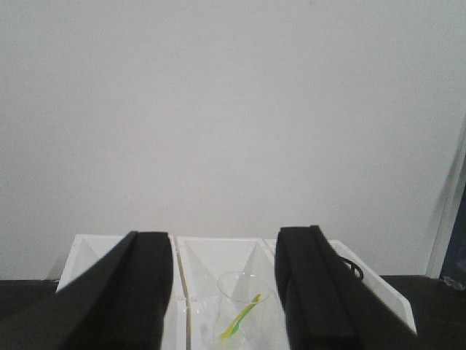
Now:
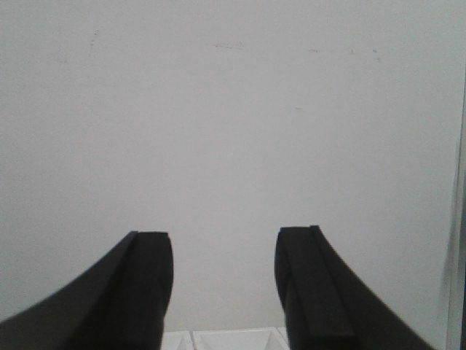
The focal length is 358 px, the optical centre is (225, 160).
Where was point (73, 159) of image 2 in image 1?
[46, 42]
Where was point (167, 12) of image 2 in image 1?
out of view
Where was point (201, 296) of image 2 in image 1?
[187, 204]
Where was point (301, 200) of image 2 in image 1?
[303, 112]
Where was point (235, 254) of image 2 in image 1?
[226, 164]
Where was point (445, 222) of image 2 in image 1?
[450, 148]
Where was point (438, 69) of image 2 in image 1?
out of view
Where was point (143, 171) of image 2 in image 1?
[127, 64]
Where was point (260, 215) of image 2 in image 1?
[256, 125]
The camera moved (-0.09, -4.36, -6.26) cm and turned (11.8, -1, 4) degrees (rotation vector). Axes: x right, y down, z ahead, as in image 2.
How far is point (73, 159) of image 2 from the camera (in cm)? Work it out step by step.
Match in image 1: (46, 42)
Lens distortion: small
Corrected for the turn = (46, 42) rotated by (-11.8, 1, -4) degrees = (56, 132)
Shift in y = 132 - 159 = -27 px
Pixels from centre = 132 - 160 = -28 px
Depth = (focal length · move down - pixels from centre · move ahead) / shift = (358 · (-4.36) - (-28) · (-6.26)) / (-27) = (-1560.88 - 175.28) / (-27) = -1736.16 / (-27) = 64.3 cm
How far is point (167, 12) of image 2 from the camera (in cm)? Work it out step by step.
Match in image 1: out of view, so can't triangulate
Depth by eye ≈ 67.0 cm
